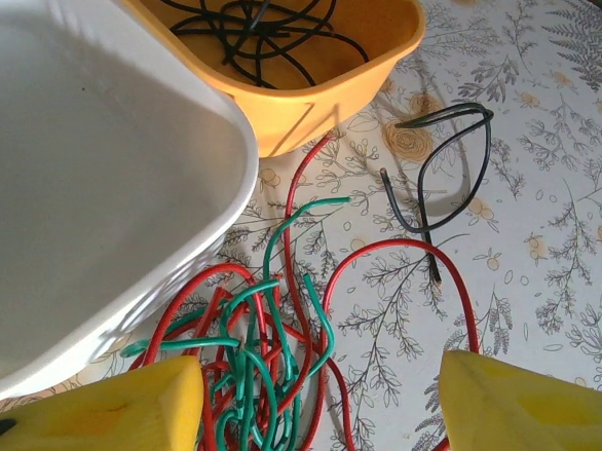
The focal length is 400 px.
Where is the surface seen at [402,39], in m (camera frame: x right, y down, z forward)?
(0.065, -0.120, 0.255)

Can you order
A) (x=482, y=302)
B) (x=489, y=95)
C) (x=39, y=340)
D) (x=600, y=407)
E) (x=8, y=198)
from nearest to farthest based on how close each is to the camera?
1. (x=600, y=407)
2. (x=39, y=340)
3. (x=8, y=198)
4. (x=482, y=302)
5. (x=489, y=95)

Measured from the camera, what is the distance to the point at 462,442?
0.080 metres

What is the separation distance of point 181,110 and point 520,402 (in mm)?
185

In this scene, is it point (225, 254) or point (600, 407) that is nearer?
point (600, 407)

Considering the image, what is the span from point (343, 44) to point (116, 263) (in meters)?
0.223

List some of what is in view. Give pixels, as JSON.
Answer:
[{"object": "orange bin", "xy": [330, 104]}]

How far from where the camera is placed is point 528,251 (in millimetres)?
258

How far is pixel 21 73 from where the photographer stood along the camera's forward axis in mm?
240

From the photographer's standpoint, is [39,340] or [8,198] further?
[8,198]

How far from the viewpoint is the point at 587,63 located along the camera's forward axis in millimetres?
378

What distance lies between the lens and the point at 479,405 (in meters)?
0.071

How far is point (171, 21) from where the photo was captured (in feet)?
0.933

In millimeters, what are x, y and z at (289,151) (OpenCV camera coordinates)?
(-7, -45, 245)

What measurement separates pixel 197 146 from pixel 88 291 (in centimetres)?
9.0

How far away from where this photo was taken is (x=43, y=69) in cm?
24.4

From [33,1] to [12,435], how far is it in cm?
27.6

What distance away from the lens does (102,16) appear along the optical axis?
20.3 centimetres
